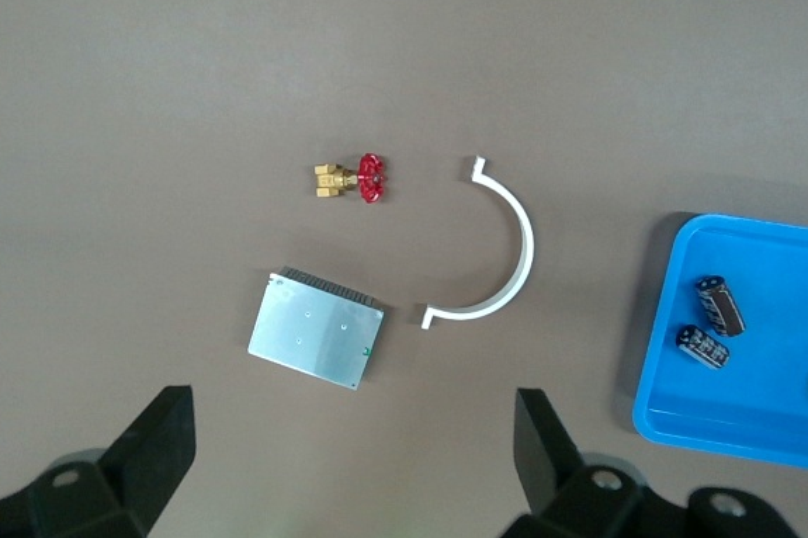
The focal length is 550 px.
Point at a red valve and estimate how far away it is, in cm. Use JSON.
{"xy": [373, 177], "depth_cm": 56.4}
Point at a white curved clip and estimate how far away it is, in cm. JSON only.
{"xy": [493, 304], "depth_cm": 59.3}
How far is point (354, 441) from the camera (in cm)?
65.7
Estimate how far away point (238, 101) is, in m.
0.599
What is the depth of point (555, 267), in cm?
60.8
